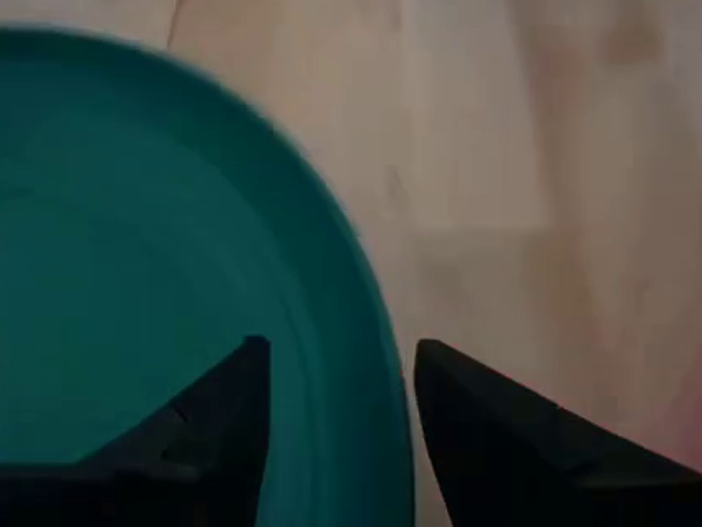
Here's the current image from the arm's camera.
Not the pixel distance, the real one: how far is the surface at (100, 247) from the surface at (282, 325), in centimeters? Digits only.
5.6
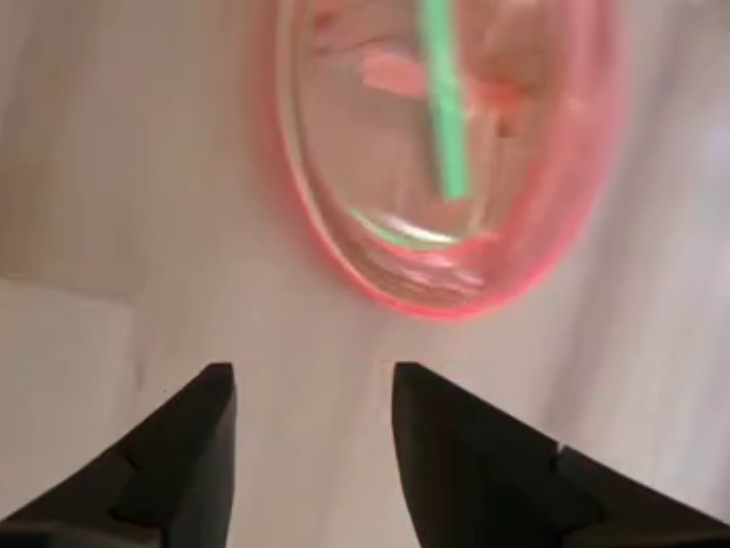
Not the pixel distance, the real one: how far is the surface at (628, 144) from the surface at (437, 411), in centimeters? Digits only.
24.8
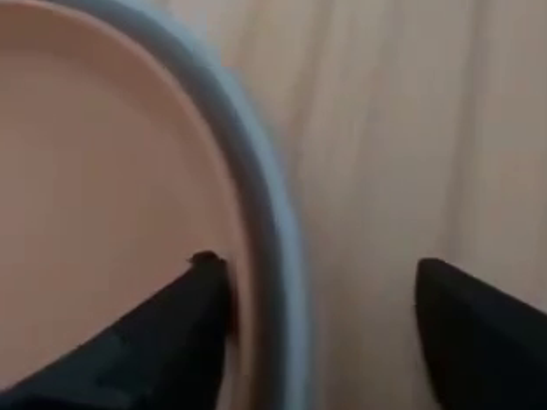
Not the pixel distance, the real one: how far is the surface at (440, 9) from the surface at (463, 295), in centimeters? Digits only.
8.7
